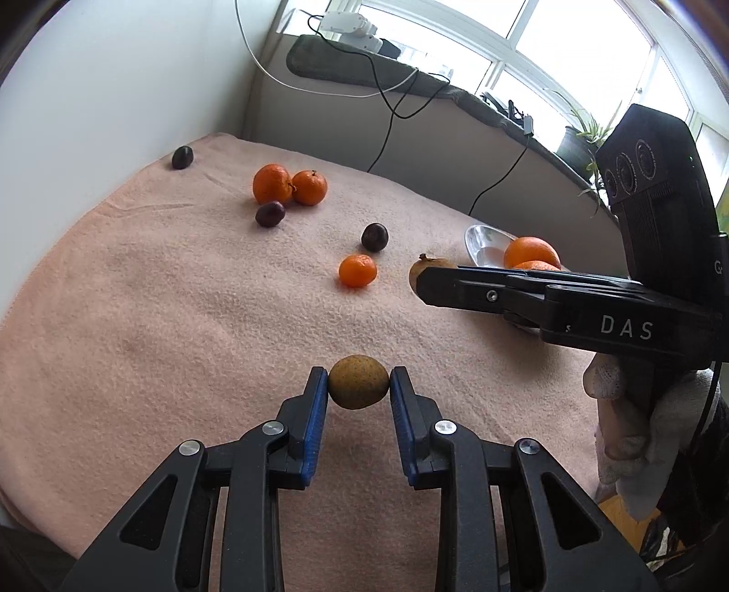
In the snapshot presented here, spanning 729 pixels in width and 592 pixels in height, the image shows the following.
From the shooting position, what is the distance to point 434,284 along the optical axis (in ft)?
0.38

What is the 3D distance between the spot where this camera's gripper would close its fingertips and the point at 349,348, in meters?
0.04

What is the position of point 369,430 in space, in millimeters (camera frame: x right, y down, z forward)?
(5, 65, 133)

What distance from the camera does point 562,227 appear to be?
56.7 cm

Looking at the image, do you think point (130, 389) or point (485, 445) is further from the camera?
point (130, 389)

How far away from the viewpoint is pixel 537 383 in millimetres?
201

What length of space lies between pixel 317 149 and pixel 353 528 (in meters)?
0.55

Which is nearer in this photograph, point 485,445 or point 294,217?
point 485,445

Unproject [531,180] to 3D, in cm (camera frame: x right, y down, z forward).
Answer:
(38.0, -27.0, 48.9)

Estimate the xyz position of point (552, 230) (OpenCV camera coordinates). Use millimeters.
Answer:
(495, -185, 575)

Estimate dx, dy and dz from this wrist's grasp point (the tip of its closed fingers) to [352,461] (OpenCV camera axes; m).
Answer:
(-0.003, 0.041, -0.012)

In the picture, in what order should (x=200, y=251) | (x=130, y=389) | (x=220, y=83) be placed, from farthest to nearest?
(x=220, y=83) → (x=200, y=251) → (x=130, y=389)

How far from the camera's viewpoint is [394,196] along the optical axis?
1.116 feet

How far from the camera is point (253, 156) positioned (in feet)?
0.99

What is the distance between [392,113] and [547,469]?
0.53 metres

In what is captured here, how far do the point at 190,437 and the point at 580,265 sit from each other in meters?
0.94

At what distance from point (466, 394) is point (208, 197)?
26.7cm

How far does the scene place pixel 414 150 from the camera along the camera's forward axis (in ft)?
1.53

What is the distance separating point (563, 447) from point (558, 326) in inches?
7.23

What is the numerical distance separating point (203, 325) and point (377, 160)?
459mm

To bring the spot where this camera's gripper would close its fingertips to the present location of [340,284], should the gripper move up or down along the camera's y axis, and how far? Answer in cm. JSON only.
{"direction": "up", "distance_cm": 4.8}

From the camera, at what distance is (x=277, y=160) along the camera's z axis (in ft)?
1.03

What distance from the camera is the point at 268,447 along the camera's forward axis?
70mm

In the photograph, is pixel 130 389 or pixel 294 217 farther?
pixel 294 217

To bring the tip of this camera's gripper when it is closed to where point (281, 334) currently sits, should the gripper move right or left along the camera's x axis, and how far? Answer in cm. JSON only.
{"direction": "left", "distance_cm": 4.4}

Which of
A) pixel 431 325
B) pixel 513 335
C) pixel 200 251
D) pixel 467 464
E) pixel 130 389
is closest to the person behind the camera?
pixel 467 464

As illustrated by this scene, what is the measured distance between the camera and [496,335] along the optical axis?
0.736 feet
